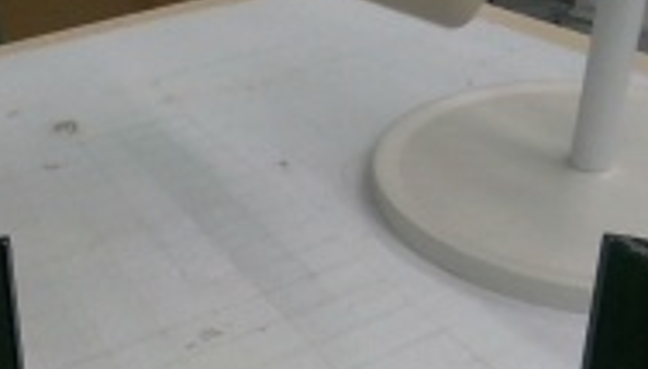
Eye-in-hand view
Report the depth value at the pole at column 625, row 1. Round it.
34 cm.
how far away is the surface at column 615, row 284 from the camera in this shot
Round it.
10 cm.
Compare the depth of the surface at column 346, row 191 and the surface at column 560, row 274. Which is farther?
The surface at column 346, row 191.
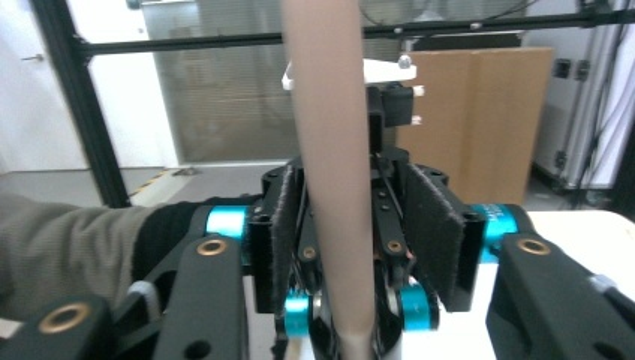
Report the depth value at the surface at column 391, row 233. Round it.
12 cm.
how far away is the handle at column 330, row 150 from the camera in this shot
Round it.
8 cm.
Compare the depth of the surface at column 533, row 342 and the surface at column 544, row 107. Which is farther?
The surface at column 544, row 107.
